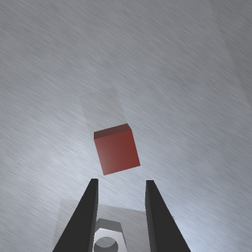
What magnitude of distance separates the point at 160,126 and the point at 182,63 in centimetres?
5.5

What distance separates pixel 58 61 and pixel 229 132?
156 mm

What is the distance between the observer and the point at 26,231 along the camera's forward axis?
0.250m

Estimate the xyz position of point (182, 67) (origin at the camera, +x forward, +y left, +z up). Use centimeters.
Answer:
(24.0, -4.7, 4.8)

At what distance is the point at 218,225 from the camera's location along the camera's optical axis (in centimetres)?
26.8

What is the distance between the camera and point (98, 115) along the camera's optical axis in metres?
0.239

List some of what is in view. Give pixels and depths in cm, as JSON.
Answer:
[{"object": "block", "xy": [116, 149], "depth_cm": 21.6}, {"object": "nut", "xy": [111, 251], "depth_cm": 25.2}]

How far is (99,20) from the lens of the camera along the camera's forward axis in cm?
22.7

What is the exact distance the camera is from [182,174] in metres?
0.256

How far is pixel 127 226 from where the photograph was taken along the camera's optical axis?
0.259m

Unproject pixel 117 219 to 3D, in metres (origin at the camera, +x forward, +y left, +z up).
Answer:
(0.256, 0.007, -0.081)

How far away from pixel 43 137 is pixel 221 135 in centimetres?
15.2

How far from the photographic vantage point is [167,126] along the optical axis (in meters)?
0.247

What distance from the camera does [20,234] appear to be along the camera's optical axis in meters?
0.250
